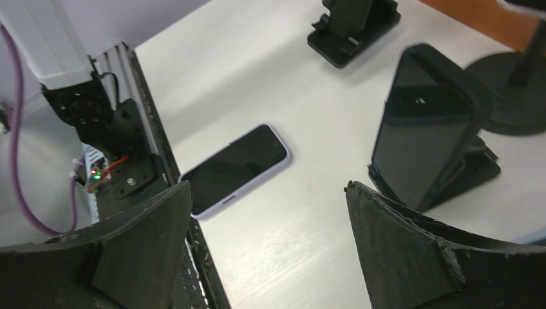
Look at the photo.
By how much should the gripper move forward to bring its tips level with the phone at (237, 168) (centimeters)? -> 13.6 centimeters
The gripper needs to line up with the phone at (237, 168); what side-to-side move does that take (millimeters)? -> 43 millimeters left
